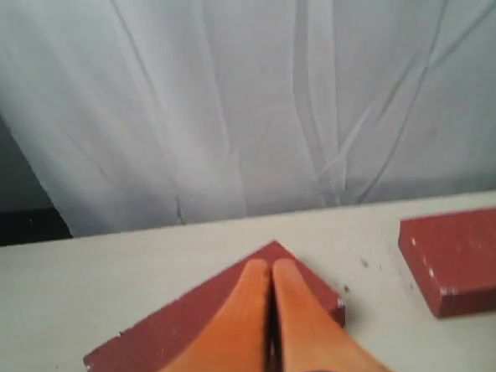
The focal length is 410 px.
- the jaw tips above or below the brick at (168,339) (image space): above
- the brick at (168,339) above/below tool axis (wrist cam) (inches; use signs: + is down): 8.5
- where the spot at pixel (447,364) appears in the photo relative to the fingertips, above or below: below
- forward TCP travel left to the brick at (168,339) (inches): 9.0
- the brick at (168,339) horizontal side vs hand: left
